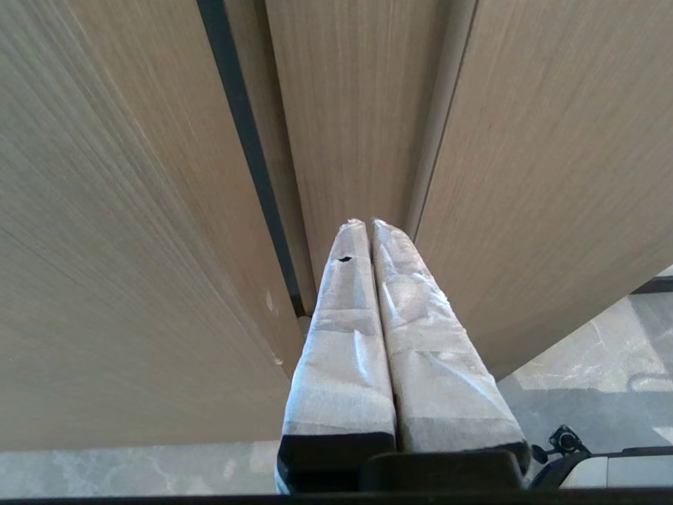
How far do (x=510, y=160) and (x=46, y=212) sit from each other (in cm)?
16.4

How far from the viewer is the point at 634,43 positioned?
0.134m

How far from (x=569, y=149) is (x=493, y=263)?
0.112 m

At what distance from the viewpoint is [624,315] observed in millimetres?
799

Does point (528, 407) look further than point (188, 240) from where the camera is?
Yes

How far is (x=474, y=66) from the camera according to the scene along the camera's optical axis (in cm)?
13.9

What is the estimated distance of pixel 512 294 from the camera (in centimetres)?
33.7

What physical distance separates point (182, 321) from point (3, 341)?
0.322ft

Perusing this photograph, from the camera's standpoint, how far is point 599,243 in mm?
264

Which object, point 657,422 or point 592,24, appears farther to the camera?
point 657,422

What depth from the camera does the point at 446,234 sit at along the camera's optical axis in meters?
0.239

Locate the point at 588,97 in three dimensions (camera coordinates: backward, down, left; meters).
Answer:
(-0.153, -0.052, -0.084)

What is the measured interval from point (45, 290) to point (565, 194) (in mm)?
222

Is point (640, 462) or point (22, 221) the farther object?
point (640, 462)

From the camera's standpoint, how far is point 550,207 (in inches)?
8.67

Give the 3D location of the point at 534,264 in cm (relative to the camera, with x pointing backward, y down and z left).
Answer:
(-28.6, 0.7, -12.4)

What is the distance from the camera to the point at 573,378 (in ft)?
2.465

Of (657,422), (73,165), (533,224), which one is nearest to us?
(73,165)

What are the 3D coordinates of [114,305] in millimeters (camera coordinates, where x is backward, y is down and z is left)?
(-195, 23, 95)

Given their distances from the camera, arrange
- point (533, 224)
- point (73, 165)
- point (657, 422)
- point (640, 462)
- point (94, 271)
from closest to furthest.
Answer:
point (73, 165)
point (94, 271)
point (533, 224)
point (640, 462)
point (657, 422)

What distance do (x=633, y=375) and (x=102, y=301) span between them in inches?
33.02

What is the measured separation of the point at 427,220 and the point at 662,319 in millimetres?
782

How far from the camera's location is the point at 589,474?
1.522 ft
